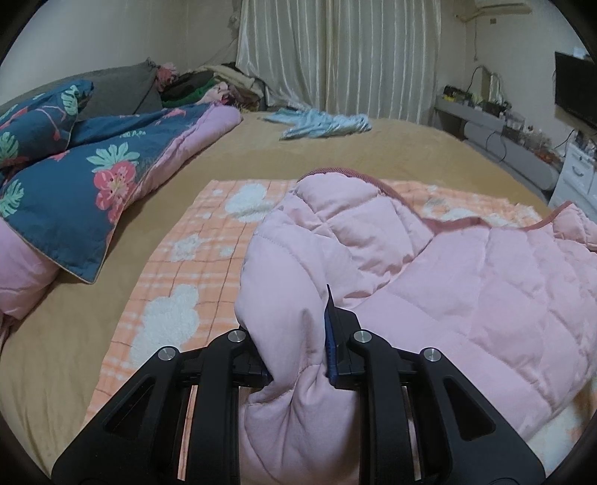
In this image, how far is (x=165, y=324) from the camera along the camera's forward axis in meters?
0.238

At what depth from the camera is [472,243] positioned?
9.60 inches

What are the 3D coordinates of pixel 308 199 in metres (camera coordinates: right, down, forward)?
(0.007, -0.028, 0.169)

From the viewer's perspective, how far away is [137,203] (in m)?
0.465

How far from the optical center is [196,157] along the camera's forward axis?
70.6 cm

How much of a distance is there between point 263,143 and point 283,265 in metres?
0.784

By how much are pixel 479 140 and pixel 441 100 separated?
880mm

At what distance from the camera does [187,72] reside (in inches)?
56.04

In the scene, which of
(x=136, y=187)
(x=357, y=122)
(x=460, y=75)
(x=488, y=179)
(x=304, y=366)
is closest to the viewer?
(x=304, y=366)

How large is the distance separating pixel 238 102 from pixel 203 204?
1714mm

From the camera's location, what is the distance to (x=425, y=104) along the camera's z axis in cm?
204.2

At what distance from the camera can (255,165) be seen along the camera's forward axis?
24.09 inches

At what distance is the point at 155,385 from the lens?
1.92 inches

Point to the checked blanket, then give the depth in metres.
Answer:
[194,239], 0.362 metres

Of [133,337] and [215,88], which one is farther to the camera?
[215,88]

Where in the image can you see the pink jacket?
(466,299)

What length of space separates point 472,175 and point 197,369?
89.4cm

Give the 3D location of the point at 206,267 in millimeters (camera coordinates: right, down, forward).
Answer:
(-134, 44, 315)

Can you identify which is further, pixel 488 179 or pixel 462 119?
pixel 462 119
